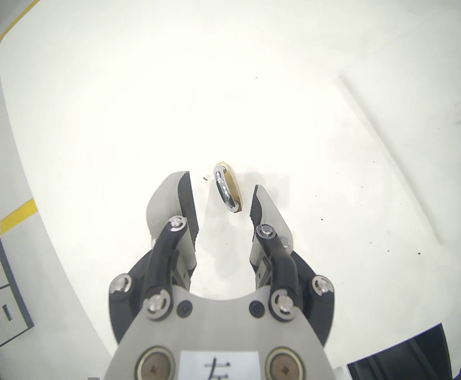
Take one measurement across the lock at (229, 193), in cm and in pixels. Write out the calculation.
Physical span ≈ 4.6 cm
Opposite edges: (219, 162), (236, 212)
Apparent span = √((236 - 219)² + (212 - 162)²) = 53 px
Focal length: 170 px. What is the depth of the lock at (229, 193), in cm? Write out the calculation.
Depth = focal length × physical span / apparent span = 170 × 4.6 / 53 = 14.8 cm
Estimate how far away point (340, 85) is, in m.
0.158
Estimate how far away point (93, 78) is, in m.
0.192
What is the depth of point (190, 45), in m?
0.175
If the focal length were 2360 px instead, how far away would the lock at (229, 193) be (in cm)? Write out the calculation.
Depth = focal length × physical span / apparent span = 2360 × 4.6 / 53 = 204.8 cm
